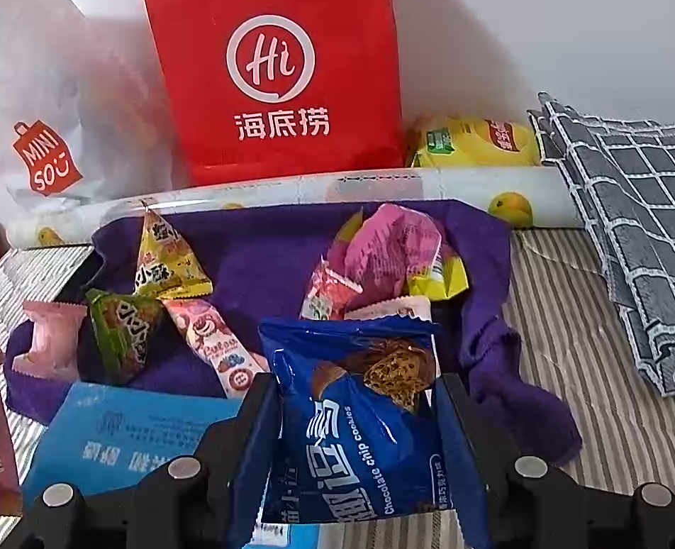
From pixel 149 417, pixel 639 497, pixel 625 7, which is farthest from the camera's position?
pixel 625 7

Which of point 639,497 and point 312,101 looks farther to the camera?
point 312,101

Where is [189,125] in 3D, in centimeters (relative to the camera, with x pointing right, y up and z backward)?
(-15.3, 15.3, -41.3)

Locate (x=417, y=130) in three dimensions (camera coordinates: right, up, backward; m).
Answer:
(0.085, 0.154, -0.446)

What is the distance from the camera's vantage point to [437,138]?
421 mm

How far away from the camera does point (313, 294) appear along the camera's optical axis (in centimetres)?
23.3

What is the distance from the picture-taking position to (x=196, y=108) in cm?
39.9

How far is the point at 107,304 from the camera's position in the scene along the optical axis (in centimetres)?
25.8

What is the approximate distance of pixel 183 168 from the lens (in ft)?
1.571

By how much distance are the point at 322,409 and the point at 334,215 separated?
0.895 feet

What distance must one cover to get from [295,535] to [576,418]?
17.4 cm

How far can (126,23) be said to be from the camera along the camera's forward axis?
1.406 ft

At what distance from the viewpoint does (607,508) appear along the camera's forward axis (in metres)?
0.063

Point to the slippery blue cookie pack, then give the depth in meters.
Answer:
[363, 419], 0.104 meters

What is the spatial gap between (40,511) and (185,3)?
40.3 cm

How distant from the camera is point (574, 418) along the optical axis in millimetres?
219

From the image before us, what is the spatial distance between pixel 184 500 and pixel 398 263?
22.2 centimetres

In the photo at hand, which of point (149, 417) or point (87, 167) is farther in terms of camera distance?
point (87, 167)
